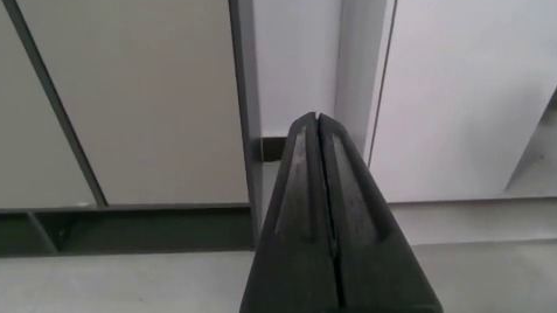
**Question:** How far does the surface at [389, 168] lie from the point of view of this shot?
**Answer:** About 539 mm.

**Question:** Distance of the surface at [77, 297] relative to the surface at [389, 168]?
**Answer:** About 514 mm.

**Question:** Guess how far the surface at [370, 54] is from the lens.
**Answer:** About 456 mm.

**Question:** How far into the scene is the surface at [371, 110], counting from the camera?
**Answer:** About 473 mm.

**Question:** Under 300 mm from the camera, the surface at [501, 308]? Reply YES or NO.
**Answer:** NO.

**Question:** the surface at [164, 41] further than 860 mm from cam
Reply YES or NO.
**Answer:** NO.

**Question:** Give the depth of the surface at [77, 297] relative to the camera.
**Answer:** About 605 mm.

